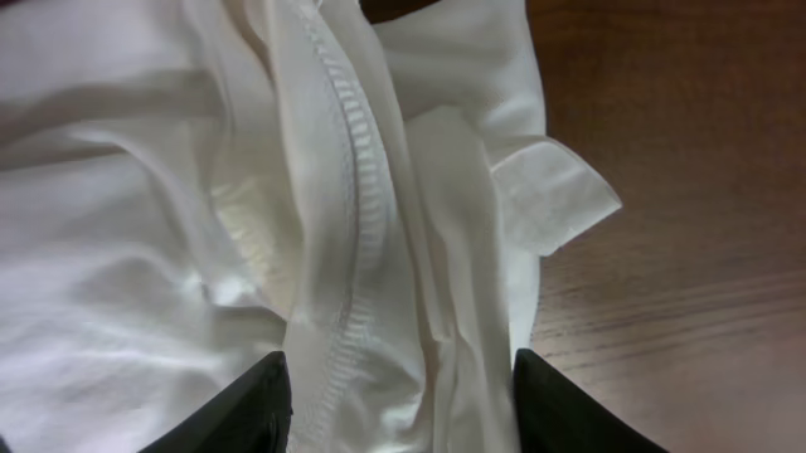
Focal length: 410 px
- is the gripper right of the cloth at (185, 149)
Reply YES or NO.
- YES
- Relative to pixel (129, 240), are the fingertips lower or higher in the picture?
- Lower.
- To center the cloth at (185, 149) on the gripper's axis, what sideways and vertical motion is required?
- 7.6 cm to the left, 3.4 cm up.
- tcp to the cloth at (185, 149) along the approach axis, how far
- 6.8 cm.
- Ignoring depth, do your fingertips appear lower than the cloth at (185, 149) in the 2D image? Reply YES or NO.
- YES.
